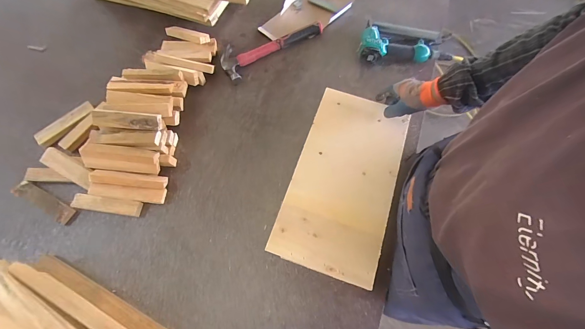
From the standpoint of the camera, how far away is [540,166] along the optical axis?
0.226 m

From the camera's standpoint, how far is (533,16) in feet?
6.376

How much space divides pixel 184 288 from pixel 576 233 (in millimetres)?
596

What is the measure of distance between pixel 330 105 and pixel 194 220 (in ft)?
1.425

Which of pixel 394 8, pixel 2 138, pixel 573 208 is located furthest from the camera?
pixel 394 8

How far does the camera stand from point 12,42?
809 mm

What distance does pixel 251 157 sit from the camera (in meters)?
0.666

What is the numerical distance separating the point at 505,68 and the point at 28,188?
3.384 feet

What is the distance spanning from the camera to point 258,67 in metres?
0.785

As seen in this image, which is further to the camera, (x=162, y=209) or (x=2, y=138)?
(x=2, y=138)

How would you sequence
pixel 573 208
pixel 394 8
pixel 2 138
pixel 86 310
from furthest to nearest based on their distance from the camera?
pixel 394 8, pixel 2 138, pixel 86 310, pixel 573 208

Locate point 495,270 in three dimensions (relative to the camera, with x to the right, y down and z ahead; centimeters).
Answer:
(19.3, 10.1, 25.6)

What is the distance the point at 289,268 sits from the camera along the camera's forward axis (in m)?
0.565

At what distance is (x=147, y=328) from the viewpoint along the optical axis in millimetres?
515

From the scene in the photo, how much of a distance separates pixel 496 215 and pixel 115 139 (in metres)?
0.704

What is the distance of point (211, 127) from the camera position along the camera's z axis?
708mm

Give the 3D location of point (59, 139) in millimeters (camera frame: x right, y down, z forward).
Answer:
(-599, -64, 691)

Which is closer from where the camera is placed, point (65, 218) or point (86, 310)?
point (86, 310)

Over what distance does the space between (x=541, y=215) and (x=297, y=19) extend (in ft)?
2.813

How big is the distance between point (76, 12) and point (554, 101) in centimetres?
122.9

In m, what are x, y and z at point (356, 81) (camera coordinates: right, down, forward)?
(0.182, -0.237, 0.766)

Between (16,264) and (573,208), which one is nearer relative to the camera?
(573,208)

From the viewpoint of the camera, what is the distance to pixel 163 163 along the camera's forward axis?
2.124 ft
